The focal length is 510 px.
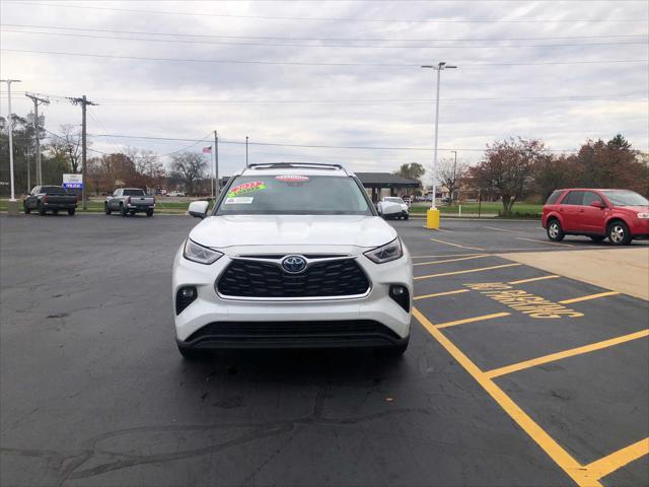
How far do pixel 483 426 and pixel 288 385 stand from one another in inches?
58.8

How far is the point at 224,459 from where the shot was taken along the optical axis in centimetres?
294

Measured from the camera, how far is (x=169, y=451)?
3.03m

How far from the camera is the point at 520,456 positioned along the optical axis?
3012 mm

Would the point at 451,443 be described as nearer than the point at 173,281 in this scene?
Yes

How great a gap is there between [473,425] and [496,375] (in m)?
1.04

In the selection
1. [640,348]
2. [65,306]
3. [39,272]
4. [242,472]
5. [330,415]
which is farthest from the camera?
[39,272]

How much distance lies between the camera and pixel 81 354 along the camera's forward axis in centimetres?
479

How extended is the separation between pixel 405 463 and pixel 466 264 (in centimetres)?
862

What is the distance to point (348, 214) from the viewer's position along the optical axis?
511cm

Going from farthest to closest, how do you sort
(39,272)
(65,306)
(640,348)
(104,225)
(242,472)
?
(104,225) → (39,272) → (65,306) → (640,348) → (242,472)

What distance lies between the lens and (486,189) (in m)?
40.4

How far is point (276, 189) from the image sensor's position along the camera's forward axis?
5.52m

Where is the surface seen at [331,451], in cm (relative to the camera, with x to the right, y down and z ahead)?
(4, 124, 302)

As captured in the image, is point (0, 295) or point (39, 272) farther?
point (39, 272)

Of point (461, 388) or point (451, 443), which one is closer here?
point (451, 443)

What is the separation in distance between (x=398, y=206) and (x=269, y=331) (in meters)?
3.10

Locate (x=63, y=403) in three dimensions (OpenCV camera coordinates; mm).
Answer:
(-1907, 1166, 3717)

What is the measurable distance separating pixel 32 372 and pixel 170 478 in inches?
89.8

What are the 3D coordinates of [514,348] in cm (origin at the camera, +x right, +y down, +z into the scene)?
(189, 104, 506)

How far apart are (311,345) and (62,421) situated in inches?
69.1

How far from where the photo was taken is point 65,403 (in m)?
3.72

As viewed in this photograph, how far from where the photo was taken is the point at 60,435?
3229 millimetres
